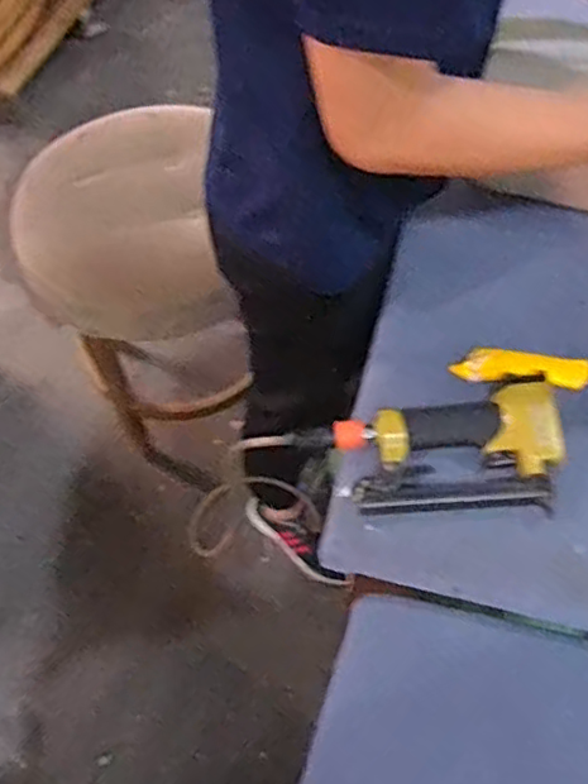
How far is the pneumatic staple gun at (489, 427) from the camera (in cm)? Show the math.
Endpoints: (362, 439), (563, 432)
True span ≈ 19.5 cm
Span in pixels = √((563 - 362)² + (439 - 432)²) = 201 px
Focal length ≈ 720 px
Distance from the camera = focal length × true span / span in pixels = 720 × 19.5 / 201 = 69.9 cm
